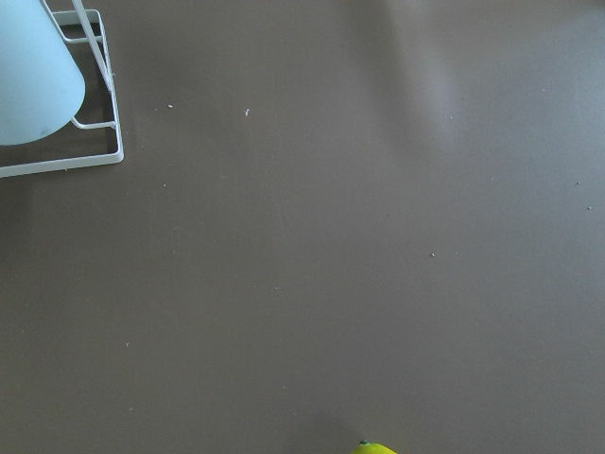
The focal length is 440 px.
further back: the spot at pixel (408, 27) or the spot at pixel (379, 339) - the spot at pixel (408, 27)
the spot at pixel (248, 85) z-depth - 38.1cm
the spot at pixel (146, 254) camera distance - 32.8cm
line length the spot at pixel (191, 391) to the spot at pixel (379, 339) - 14.6cm
